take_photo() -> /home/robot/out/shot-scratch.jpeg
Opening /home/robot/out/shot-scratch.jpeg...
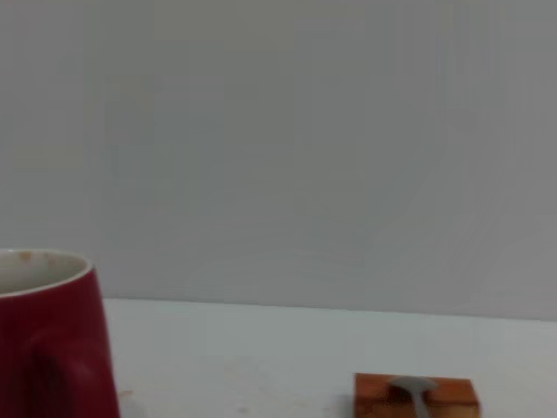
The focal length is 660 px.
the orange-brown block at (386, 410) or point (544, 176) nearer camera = The orange-brown block at (386, 410)
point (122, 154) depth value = 49.9 centimetres
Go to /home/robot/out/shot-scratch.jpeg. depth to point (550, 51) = 44.2 centimetres
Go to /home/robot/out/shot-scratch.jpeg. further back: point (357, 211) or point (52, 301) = Point (357, 211)
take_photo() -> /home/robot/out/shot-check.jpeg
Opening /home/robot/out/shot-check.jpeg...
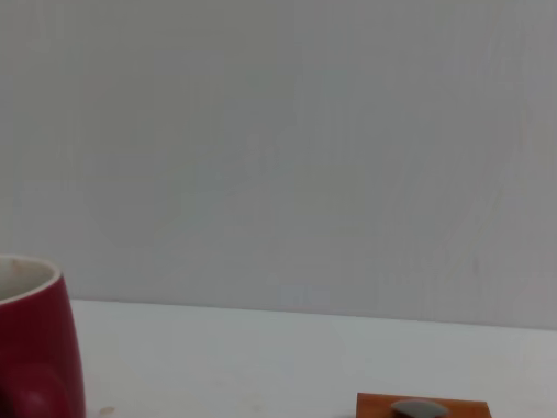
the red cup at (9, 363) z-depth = 21.9 centimetres
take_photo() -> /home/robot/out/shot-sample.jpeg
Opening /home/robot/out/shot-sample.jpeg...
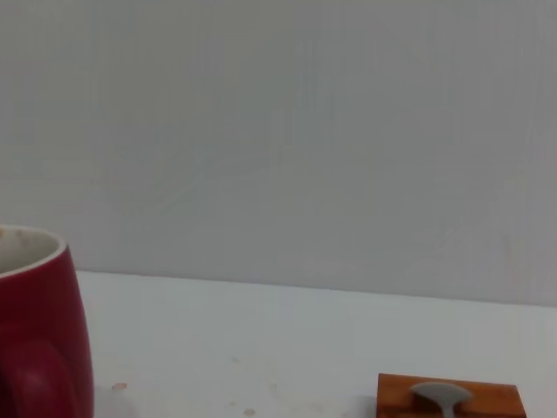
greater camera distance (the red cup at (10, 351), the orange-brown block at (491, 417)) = The orange-brown block
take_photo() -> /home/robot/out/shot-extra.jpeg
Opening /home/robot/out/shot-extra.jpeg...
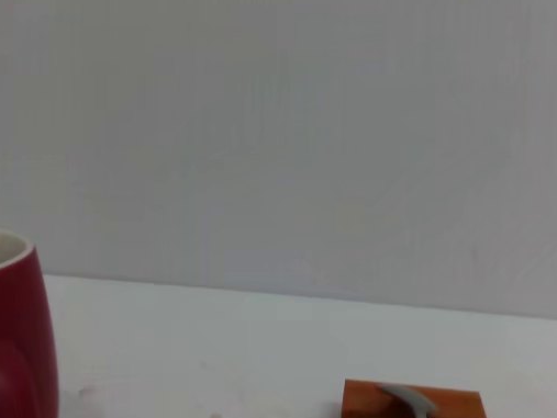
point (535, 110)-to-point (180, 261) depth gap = 6.9 centimetres
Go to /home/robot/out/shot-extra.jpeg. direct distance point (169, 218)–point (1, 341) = 25.5 centimetres
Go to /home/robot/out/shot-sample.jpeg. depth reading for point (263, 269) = 46.6 centimetres
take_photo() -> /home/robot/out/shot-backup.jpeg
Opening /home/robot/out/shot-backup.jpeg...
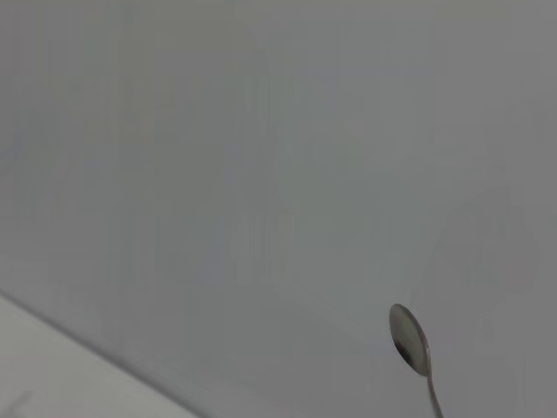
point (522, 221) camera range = 33.1 centimetres
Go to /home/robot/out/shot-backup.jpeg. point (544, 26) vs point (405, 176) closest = Point (544, 26)
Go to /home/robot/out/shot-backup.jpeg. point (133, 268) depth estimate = 53.9 centimetres
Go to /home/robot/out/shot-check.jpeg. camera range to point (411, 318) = 46.4 centimetres
